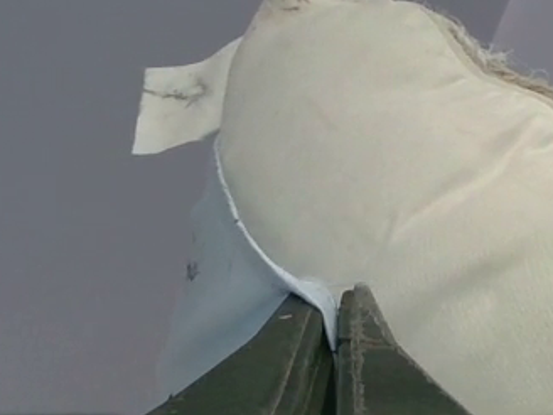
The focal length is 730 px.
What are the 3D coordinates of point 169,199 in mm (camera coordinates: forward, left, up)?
(734, 102, 7)

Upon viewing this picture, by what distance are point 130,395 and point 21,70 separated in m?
0.434

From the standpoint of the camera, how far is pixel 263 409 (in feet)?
0.272

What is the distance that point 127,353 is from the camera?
0.827 meters

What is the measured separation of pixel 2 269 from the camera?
0.677m

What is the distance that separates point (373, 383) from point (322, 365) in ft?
0.053

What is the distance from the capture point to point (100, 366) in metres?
0.814

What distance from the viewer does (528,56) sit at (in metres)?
0.849

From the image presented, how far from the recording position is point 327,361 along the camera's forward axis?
0.106 m

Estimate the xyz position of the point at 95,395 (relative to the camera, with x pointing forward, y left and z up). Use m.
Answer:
(0.836, 0.198, -0.209)

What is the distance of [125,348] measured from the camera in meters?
0.820

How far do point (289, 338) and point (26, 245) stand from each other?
0.612m

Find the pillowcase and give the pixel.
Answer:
[214,287]

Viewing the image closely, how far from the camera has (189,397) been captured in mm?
86
